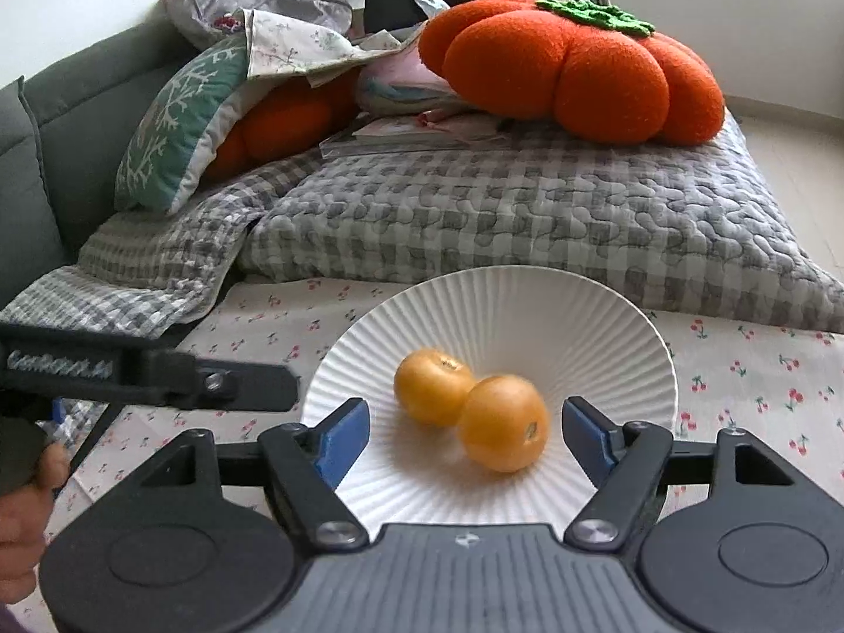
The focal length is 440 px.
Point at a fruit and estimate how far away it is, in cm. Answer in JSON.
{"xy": [503, 428], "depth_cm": 20.9}
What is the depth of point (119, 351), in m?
0.089
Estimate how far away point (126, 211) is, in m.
0.618
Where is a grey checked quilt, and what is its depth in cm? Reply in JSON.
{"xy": [679, 229], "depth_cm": 30.0}
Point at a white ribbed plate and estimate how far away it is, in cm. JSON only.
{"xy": [561, 330], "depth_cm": 27.9}
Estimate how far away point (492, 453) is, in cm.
20.9
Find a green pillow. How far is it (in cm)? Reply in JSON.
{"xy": [180, 134], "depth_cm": 44.5}
